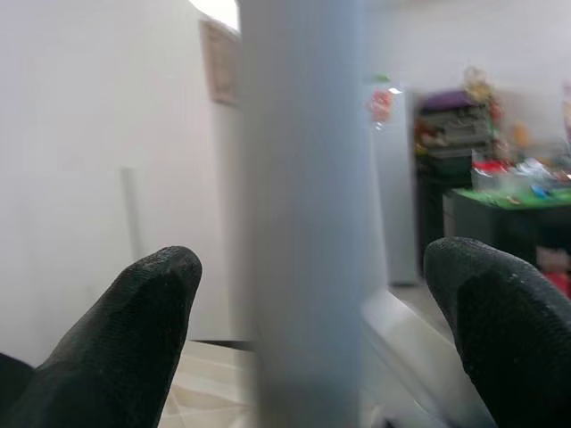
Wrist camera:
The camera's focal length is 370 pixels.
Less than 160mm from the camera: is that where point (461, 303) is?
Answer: yes
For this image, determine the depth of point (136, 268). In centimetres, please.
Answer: Estimated at 8.0cm.
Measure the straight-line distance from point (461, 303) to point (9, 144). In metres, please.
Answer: 0.915m or so.
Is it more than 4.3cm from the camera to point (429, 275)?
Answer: yes
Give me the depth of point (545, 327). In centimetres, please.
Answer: Around 6.0cm.
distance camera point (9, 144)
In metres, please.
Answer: 0.740m or so.
